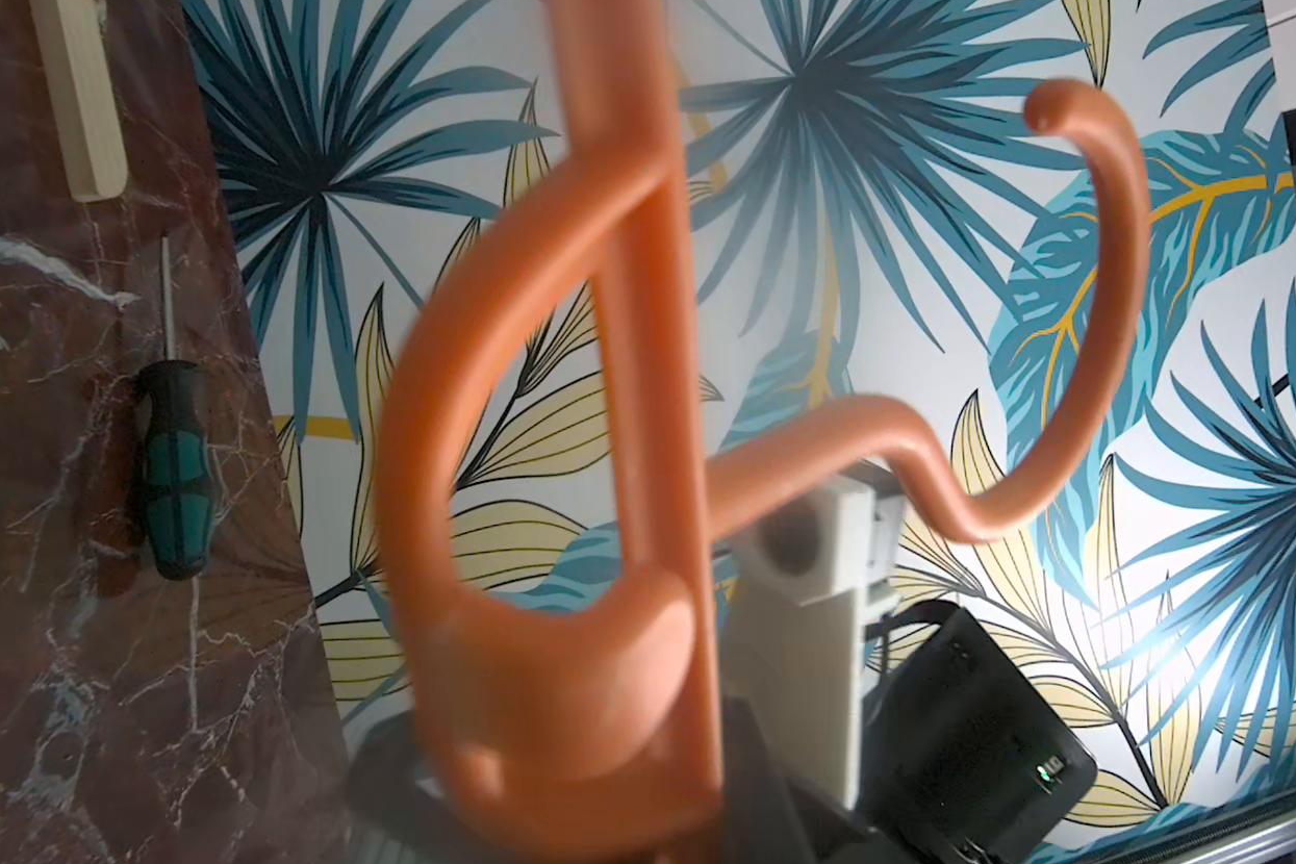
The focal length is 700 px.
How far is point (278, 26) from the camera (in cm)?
55.4
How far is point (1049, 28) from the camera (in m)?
0.650
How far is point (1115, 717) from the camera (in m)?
0.699
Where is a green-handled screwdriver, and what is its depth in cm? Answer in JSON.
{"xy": [172, 480], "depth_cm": 33.6}
